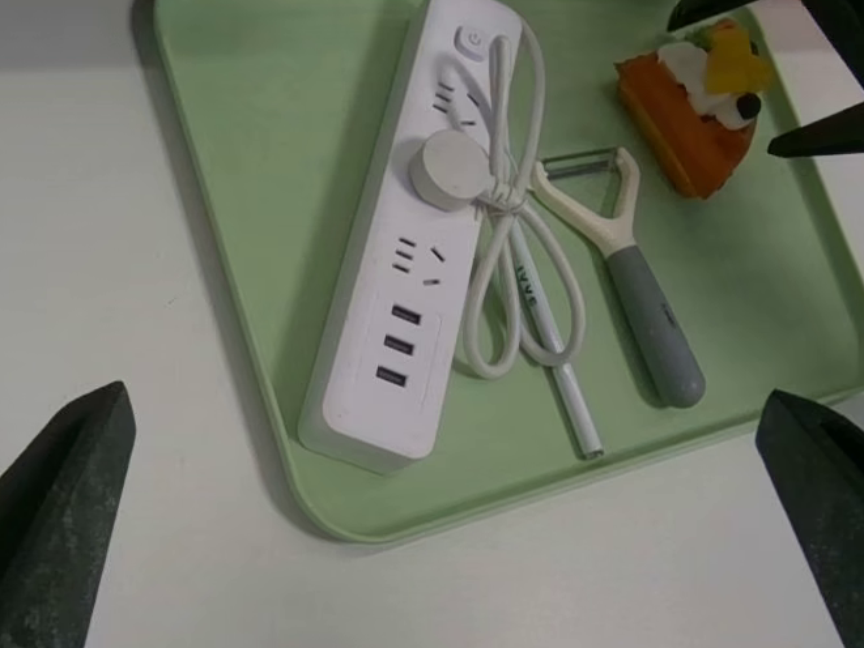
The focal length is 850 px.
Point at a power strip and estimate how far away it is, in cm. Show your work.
Location: (403, 280)
Edge pixels: (358, 209), (476, 242)
Span in pixels = √((476 − 358)² + (242 − 209)²) = 123 px
True span ≈ 5.2 cm
Depth = focal length × true span ÷ span in pixels = 850 × 5.2 ÷ 123 = 35.9 cm
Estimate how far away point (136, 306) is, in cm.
33.1
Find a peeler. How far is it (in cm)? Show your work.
Location: (671, 361)
Edge pixels: (571, 154), (697, 360)
Span in pixels = √((697 − 571)² + (360 − 154)²) = 241 px
True span ≈ 12.5 cm
Depth = focal length × true span ÷ span in pixels = 850 × 12.5 ÷ 241 = 44.1 cm
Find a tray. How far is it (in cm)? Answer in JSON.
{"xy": [281, 34], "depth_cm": 38.7}
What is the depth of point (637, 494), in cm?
40.5
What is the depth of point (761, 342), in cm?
46.2
